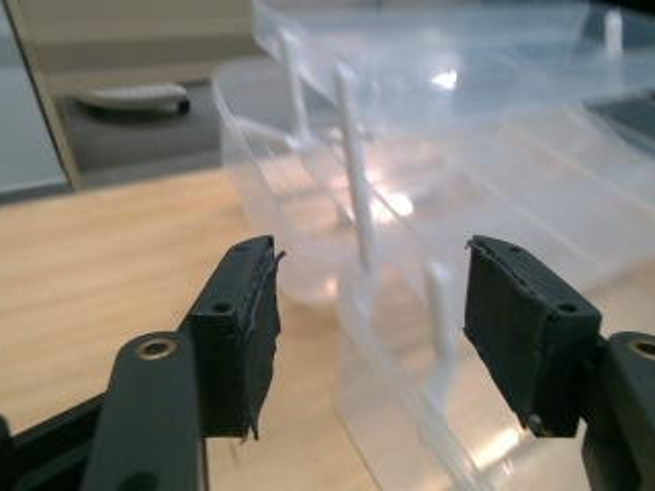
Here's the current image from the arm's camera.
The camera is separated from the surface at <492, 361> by 9.0 cm.
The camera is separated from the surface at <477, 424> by 28.4 cm.
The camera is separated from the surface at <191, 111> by 188.6 cm.
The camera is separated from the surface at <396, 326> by 33.9 cm.
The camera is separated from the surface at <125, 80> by 126.4 cm.
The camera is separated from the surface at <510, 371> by 8.2 cm.
